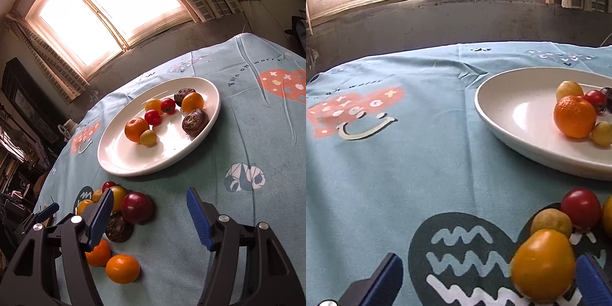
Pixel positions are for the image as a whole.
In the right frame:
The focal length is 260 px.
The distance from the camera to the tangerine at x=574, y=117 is 23.9 cm.
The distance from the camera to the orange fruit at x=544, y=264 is 12.7 cm.
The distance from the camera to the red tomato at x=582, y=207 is 17.1 cm.
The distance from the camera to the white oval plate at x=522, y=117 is 29.1 cm.
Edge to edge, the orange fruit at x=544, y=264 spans 3.9 cm.
